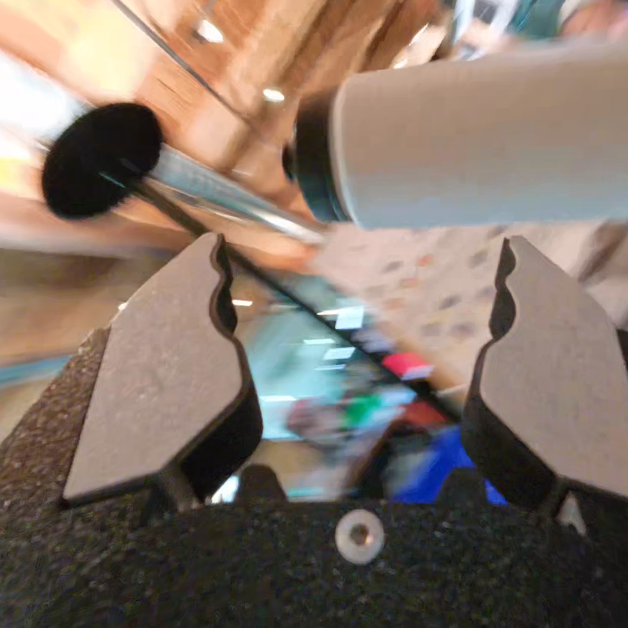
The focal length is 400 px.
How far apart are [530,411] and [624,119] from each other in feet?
0.386

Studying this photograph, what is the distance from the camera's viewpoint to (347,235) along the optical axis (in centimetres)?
76.6

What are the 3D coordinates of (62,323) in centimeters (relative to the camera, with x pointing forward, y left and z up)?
(400.0, 224.8, -2.7)

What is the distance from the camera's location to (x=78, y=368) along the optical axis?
0.084 metres

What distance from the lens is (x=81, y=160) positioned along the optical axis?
42.65 inches

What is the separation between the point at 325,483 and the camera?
2.105 metres

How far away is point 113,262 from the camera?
151.36 inches

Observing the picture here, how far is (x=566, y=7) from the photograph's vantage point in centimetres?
191.8

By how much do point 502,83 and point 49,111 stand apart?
2148mm

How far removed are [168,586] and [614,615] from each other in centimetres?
4.9

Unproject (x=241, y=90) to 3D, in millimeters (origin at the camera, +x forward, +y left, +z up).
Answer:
(3417, 624, 2026)

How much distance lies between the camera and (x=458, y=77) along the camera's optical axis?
13.3 cm

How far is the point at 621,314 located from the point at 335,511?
0.626 metres

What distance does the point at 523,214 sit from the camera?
5.87 inches

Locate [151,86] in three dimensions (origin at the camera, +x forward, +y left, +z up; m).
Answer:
(3.003, 1.217, 1.765)

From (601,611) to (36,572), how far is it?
0.067 meters

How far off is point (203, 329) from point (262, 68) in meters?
3.966

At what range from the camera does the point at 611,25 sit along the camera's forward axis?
1639mm
